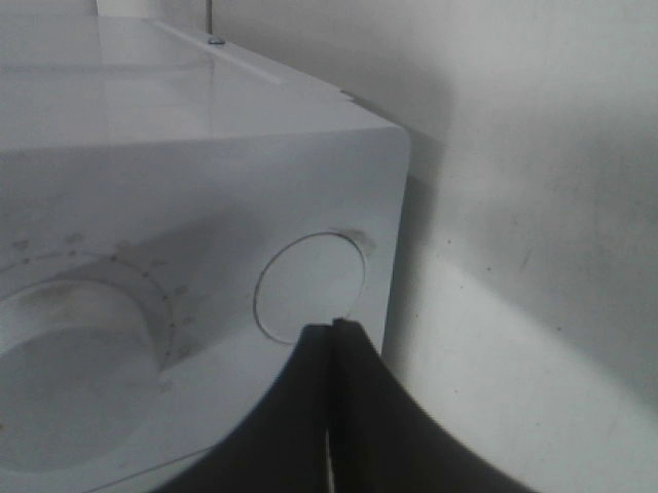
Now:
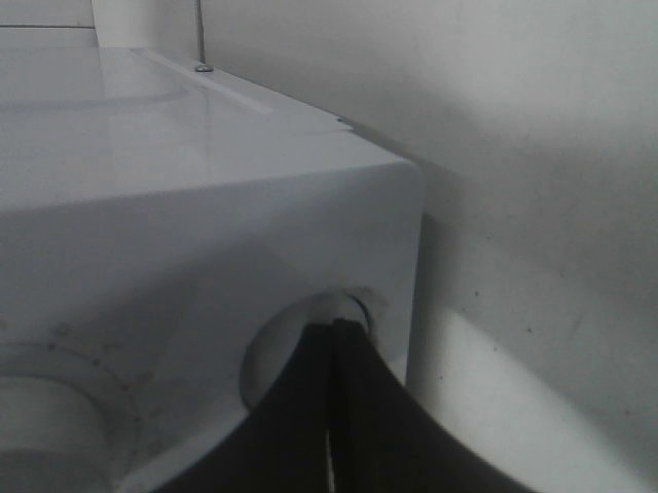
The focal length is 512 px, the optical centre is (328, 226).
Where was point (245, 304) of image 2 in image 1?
[261, 237]
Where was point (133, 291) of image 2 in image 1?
[175, 219]
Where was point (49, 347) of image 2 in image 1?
[111, 259]
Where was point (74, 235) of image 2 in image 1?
[134, 171]
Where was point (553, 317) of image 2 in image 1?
[508, 257]
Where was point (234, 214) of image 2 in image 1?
[256, 162]
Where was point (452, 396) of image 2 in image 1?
[426, 329]
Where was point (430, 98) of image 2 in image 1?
[418, 74]
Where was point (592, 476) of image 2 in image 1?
[532, 381]
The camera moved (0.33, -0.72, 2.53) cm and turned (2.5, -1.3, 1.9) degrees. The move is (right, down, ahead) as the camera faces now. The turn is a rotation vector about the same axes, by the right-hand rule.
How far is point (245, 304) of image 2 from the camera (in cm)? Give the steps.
Match in image 1: (261, 237)
Lens distortion: small
Without the rotation = (261, 237) rotated by (-2.5, 1.3, -1.9) degrees = (273, 261)
Shift in y = 261 - 304 = -43 px
Pixels from centre = 261 - 226 = 35 px
Depth = (focal length * move down - pixels from centre * move ahead) / shift = (512 * (-0.72) - 35 * 2.53) / (-43) = (-368.64 - 88.55) / (-43) = -457.19 / (-43) = 10.6 cm
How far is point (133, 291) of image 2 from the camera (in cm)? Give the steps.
Match in image 1: (175, 219)
Lens distortion: small
Without the rotation = (175, 219) rotated by (-2.5, 1.3, -1.9) degrees = (188, 246)
Shift in x = 188 - 133 = 55 px
Pixels from centre = 188 - 328 = -140 px
Depth = (focal length * move right - pixels from centre * move ahead) / shift = (512 * 0.33 - (-140) * 2.53) / 55 = (168.96 - (-354.2)) / 55 = 523.16 / 55 = 9.5 cm
